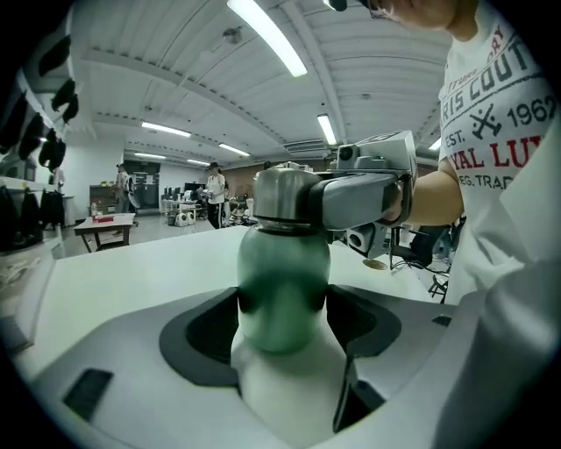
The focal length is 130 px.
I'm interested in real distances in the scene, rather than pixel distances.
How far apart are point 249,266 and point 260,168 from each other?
16.864ft

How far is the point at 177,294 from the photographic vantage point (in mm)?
140

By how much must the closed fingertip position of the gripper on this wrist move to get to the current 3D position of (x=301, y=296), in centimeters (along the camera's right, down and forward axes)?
(0.3, -1.3, -4.3)

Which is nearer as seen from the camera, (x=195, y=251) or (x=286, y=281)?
(x=286, y=281)

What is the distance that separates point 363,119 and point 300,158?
2.443m

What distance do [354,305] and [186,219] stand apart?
14.997 ft

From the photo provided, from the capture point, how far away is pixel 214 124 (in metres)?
2.773

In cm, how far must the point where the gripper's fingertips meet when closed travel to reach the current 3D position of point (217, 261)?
19.7

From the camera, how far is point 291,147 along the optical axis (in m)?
3.916

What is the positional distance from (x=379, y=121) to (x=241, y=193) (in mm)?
4765

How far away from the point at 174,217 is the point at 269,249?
4613mm

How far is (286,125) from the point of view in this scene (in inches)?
117.51

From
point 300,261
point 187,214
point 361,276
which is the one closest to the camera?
point 300,261

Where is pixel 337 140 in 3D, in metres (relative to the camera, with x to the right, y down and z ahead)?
(1.563, -2.320, 3.203)

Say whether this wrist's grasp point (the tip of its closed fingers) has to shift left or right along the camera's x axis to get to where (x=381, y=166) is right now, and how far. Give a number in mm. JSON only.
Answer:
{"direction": "right", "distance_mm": 87}

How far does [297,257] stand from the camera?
0.065 m

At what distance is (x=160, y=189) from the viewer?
4.124 metres

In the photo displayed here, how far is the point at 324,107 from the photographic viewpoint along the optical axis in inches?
82.40

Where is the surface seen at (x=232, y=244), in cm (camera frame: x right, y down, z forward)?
(-13.6, 5.8, 34.9)

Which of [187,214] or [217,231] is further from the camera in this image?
[187,214]

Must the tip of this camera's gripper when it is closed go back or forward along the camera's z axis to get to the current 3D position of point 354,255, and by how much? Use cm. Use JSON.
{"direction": "forward", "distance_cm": 19.2}

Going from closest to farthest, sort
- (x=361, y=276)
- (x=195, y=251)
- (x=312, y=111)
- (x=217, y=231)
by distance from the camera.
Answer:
(x=361, y=276) → (x=195, y=251) → (x=217, y=231) → (x=312, y=111)

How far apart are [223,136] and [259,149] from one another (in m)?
1.435

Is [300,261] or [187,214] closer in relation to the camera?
[300,261]

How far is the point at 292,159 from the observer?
444.3cm

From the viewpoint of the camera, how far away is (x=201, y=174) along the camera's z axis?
5000 mm

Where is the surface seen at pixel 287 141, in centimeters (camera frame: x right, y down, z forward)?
(18.5, -265.0, 389.0)
